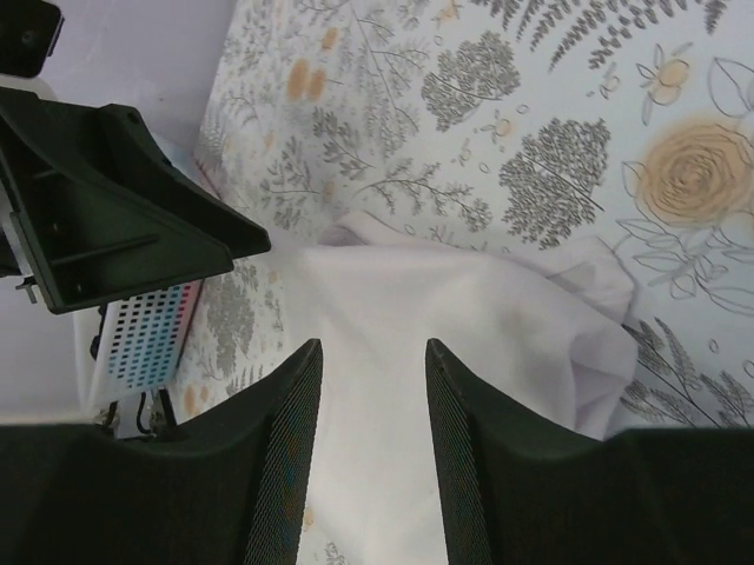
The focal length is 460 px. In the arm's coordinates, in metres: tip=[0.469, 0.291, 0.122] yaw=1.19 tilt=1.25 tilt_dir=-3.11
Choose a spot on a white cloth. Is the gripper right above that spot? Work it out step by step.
White cloth: at (456, 305)
Where the gripper would land: (478, 352)
Error right in the image: about -0.010 m
Error up in the image: about 0.020 m
Image right, in the arm's axes = (cos(yaw), sin(yaw)) = (cos(1.19), sin(1.19)) = (0.372, 0.928)
Image up, in the arm's axes = (-sin(yaw), cos(yaw)) = (-0.928, 0.372)
Move = error right * image right + error up * image up = -0.010 * (0.372, 0.928) + 0.020 * (-0.928, 0.372) = (-0.022, -0.002) m
Goal = tip + move = (0.469, 0.291) + (-0.022, -0.002) = (0.447, 0.289) m
Length of the move = sqrt((-0.022)^2 + (-0.002)^2) = 0.022 m
Lined up (within 0.02 m)? 0.022 >= 0.02, so no
